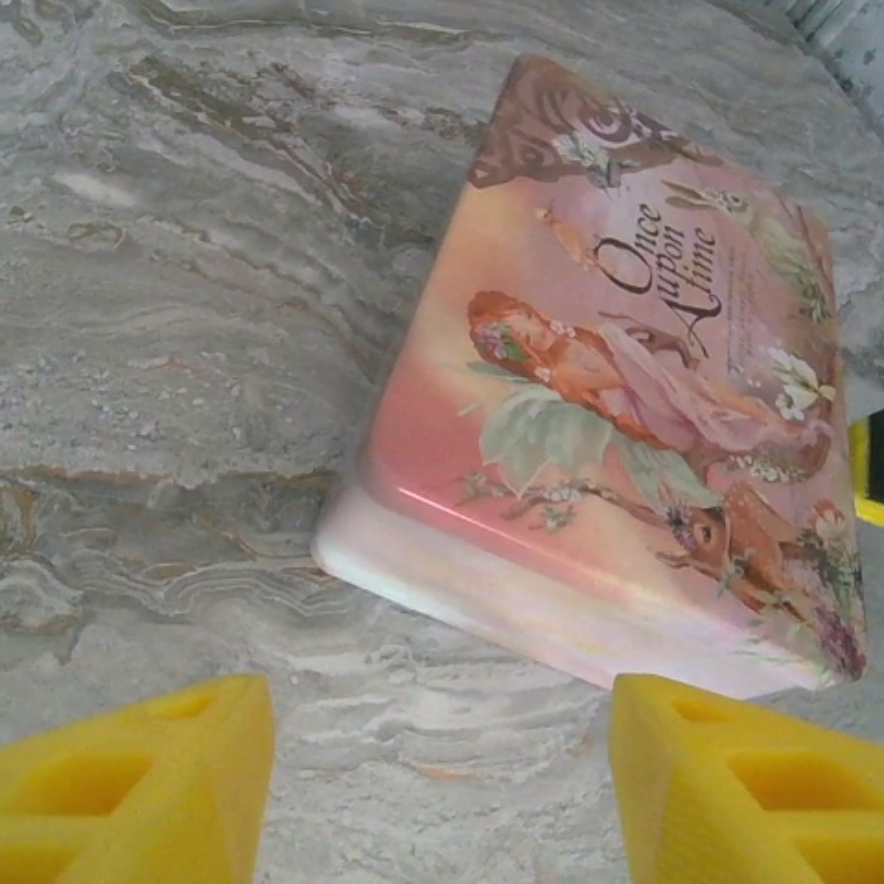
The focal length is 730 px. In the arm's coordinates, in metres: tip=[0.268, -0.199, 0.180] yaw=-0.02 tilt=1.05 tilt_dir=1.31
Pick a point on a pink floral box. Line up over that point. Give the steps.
Pink floral box: pixel (599, 477)
Spot straight below the gripper: (244, 815)
Error right in the image ~ 0.084 m
Error up in the image ~ 0.091 m
Image right, in the arm's axes = (cos(yaw), sin(yaw)) = (cos(-0.02), sin(-0.02)) = (1.000, -0.020)
Image up, in the arm's axes = (-sin(yaw), cos(yaw)) = (0.020, 1.000)
Move = error right * image right + error up * image up = 0.084 * (1.000, -0.020) + 0.091 * (0.020, 1.000) = (0.086, 0.089) m
Target = tip + move = (0.268, -0.199) + (0.086, 0.089) = (0.354, -0.110) m
Length of the move = sqrt(0.086**2 + 0.089**2) = 0.124 m
Already lined up (within 0.02 m)? 0.124 >= 0.02, so no
